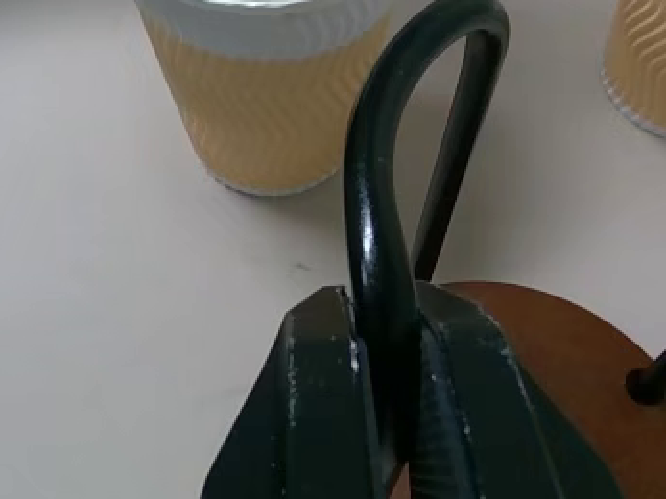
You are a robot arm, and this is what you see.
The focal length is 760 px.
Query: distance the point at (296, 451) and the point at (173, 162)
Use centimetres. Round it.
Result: 20
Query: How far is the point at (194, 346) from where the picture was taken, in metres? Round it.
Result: 0.22
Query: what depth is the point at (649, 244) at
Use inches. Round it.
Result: 9
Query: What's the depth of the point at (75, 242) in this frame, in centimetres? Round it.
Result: 23
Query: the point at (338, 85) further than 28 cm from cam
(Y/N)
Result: N
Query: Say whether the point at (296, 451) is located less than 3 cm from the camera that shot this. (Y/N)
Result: N
